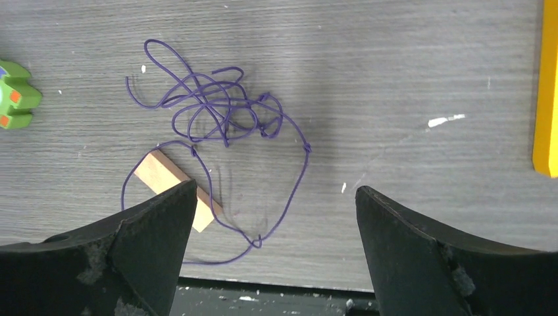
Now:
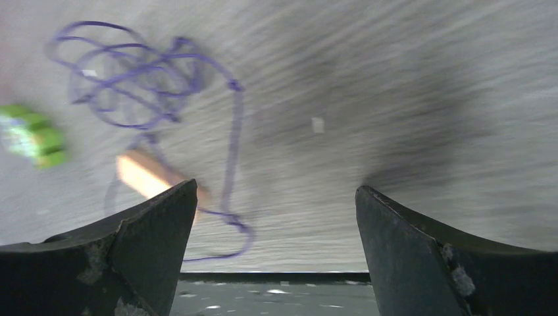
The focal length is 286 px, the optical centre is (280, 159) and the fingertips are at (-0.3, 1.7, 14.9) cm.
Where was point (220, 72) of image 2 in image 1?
[293, 130]
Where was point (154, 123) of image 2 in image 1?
[207, 140]
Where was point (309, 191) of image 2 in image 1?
[315, 227]
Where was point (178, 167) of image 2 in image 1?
[203, 180]
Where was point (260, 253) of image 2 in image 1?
[247, 265]
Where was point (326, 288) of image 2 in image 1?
[292, 298]
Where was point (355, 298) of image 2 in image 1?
[314, 307]
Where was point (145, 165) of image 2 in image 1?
[168, 168]
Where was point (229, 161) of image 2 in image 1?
[258, 190]
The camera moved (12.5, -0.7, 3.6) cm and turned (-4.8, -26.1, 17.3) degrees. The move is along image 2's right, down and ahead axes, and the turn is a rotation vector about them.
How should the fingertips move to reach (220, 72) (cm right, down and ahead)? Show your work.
Match in image 1: (293, 130)
Lens distortion: small
Without the rotation = (293, 130) rotated by (4.8, 26.1, -17.3) degrees = (420, 75)
Shift in x = 420 - 220 = 200 px
Pixels from centre = 420 - 280 = 140 px
Depth = (focal length * move right - pixels from centre * move ahead) / shift = (286 * 12.5 - 140 * 3.6) / 200 = (3575 - 504) / 200 = 3071 / 200 = 15.4 cm
Right of the camera = (x - centre x) * depth / focal length = (220 - 280) * 15.4 / 286 = -3.2 cm
Down from the camera = (y - centre y) * depth / focal length = (72 - 159) * 15.4 / 286 = -4.7 cm
Offset = (right, down, depth) - fingertips = (-3.2, -4.7, 15.4) - (-0.3, 1.7, 14.9) = (-2.9, -6.4, 0.5) cm
Is that point where the fingertips would close? no
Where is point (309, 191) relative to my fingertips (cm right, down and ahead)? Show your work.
Match in image 1: (315, 227)
Lens distortion: small
Without the rotation = (315, 227) rotated by (4.8, 26.1, -17.3) degrees = (482, 175)
Shift in x = 482 - 309 = 173 px
Pixels from centre = 482 - 280 = 202 px
Depth = (focal length * move right - pixels from centre * move ahead) / shift = (286 * 12.5 - 202 * 3.6) / 173 = (3575 - 727.2) / 173 = 2847.8 / 173 = 16.5 cm
Right of the camera = (x - centre x) * depth / focal length = (309 - 280) * 16.5 / 286 = 1.7 cm
Down from the camera = (y - centre y) * depth / focal length = (191 - 159) * 16.5 / 286 = 1.8 cm
Offset = (right, down, depth) - fingertips = (1.7, 1.8, 16.5) - (-0.3, 1.7, 14.9) = (2.0, 0.1, 1.6) cm
Is that point where the fingertips would close? maybe
